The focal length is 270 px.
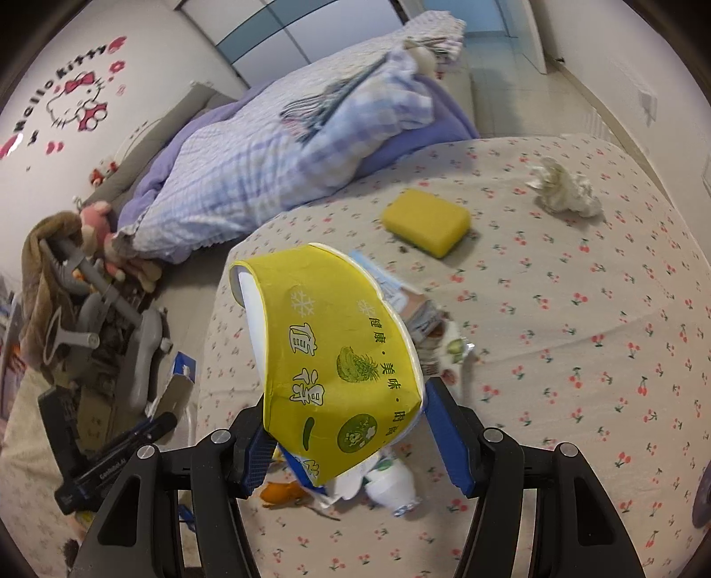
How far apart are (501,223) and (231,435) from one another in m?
0.313

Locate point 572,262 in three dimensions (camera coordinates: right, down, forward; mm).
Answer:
(218, -52, 213)

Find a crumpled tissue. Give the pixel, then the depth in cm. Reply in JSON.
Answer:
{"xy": [562, 187], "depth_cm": 20.1}

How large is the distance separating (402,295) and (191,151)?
1410 millimetres

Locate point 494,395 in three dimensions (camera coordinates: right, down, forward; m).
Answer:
(0.114, 0.068, 0.201)

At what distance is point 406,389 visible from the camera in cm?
10.5

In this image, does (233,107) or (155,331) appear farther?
(233,107)

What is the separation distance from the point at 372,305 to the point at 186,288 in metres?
1.444

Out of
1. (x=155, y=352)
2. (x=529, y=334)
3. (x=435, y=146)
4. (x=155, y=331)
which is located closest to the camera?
(x=529, y=334)

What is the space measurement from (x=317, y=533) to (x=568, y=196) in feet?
1.392

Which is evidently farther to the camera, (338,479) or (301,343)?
(338,479)

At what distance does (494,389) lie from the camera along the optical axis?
203 millimetres

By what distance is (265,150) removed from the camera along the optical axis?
17.76 inches

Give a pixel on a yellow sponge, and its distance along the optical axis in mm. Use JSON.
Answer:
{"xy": [426, 221], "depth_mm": 268}

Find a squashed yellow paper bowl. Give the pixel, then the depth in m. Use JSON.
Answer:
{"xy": [337, 351], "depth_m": 0.099}

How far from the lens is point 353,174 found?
1.273 feet

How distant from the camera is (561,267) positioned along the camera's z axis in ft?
0.712

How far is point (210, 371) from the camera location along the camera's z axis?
0.382 meters

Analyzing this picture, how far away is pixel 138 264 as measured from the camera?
1.233m

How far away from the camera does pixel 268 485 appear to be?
0.808 ft
